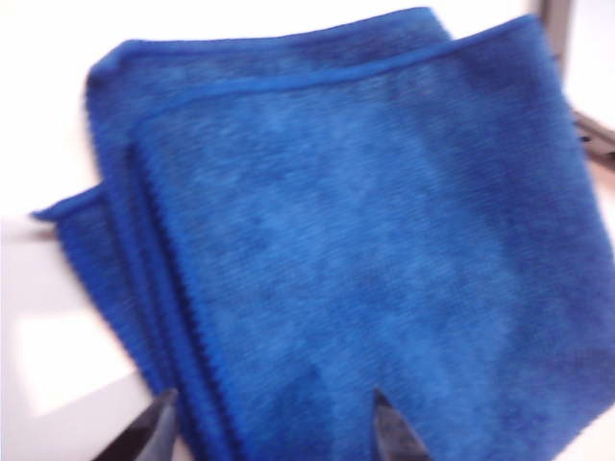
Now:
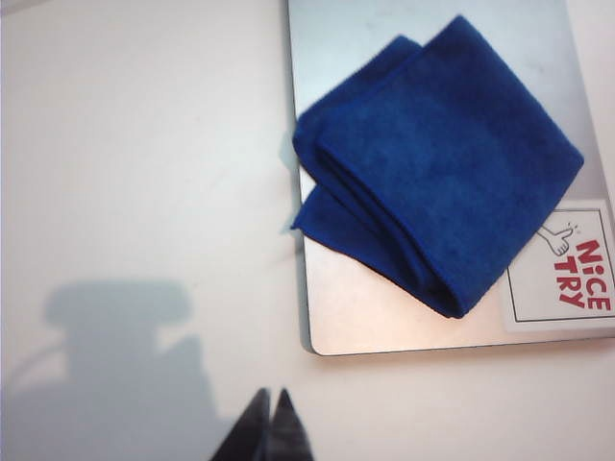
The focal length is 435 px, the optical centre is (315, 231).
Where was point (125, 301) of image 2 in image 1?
out of view
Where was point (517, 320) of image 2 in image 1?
out of view
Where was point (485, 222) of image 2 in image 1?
out of view
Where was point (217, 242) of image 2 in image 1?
out of view
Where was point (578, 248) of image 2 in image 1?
out of view
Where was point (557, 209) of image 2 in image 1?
out of view
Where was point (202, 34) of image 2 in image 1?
out of view
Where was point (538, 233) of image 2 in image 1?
out of view
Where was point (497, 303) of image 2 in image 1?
out of view
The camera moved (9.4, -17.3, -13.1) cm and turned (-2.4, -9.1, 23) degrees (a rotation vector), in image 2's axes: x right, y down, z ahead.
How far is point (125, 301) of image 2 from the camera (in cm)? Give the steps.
Same point in image 1: out of view, so can't triangulate
Estimated depth ≈ 30.0 cm
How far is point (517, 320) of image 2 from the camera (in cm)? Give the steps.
Same point in image 1: out of view, so can't triangulate
Estimated depth ≈ 29.5 cm
